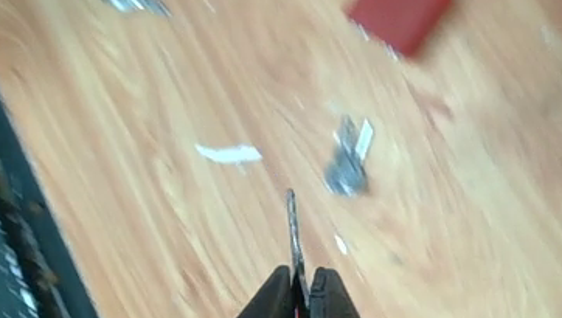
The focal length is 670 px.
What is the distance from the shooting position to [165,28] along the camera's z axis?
0.345 m

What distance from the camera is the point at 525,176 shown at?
0.836 ft

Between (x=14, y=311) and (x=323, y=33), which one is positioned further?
(x=14, y=311)

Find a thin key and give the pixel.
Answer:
(295, 230)

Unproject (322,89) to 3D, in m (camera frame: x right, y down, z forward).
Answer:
(0.019, -0.031, 0.300)

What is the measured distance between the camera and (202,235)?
0.325 metres

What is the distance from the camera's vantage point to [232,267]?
0.316 meters

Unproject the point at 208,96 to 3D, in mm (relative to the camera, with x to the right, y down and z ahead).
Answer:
(-34, -30, 330)

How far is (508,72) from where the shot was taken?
0.858ft

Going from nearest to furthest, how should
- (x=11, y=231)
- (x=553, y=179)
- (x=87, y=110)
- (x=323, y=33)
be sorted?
1. (x=553, y=179)
2. (x=323, y=33)
3. (x=87, y=110)
4. (x=11, y=231)

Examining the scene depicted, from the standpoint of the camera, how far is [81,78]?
1.213 feet

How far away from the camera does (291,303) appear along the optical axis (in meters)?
0.130

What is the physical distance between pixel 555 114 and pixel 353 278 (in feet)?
0.352

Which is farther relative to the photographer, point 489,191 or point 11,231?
point 11,231

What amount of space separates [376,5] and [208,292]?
154 mm

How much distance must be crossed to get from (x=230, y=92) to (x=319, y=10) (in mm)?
57

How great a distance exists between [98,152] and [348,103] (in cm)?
14.3

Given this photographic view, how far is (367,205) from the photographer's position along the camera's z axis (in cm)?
28.6
